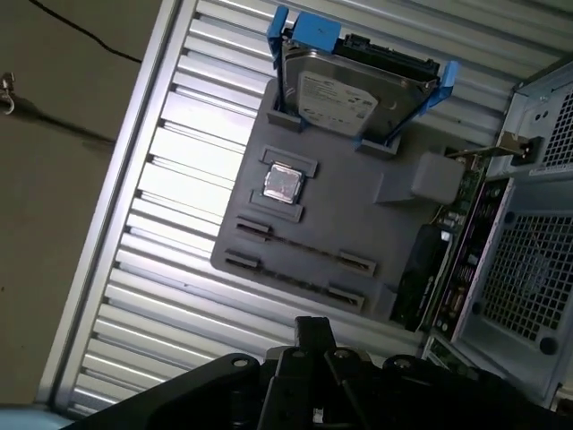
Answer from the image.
From where the camera stands, is the spot at pixel column 86, row 182 or the spot at pixel column 277, row 106 closer?
The spot at pixel column 277, row 106.
Could you estimate how far the spot at pixel column 554, row 405 is from the camera?
19.9 cm.
Tell me by how much the spot at pixel column 63, row 69 is farther from the camera than the spot at pixel column 114, row 199.
80.8 cm.
Please tell me the depth of the spot at pixel column 397, row 313 as seen from the camera.
32.3 cm.
Compute the depth of the spot at pixel column 230, row 141 in camera coordinates.
36.9 cm.
For the log: distance between the spot at pixel column 114, row 199 and the spot at pixel column 86, row 182?
95.5 cm.
